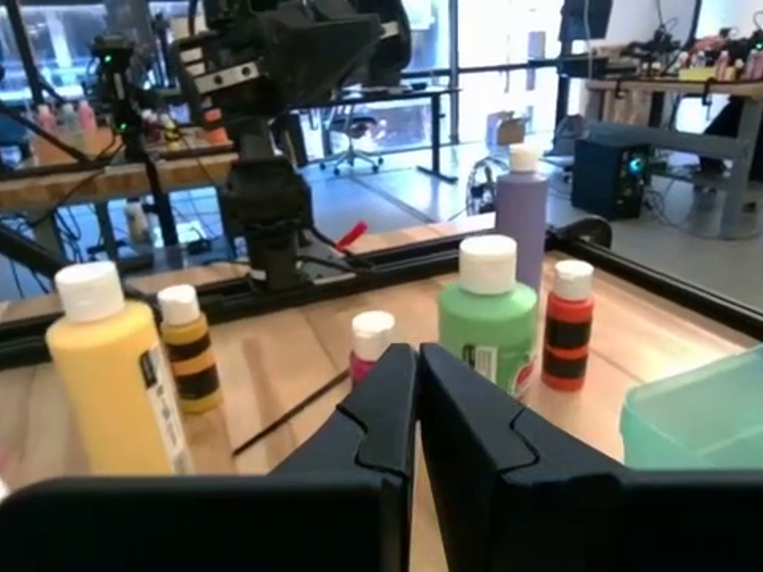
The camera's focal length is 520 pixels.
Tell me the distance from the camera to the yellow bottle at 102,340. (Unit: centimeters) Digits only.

24

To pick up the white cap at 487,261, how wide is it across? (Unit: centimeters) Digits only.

3

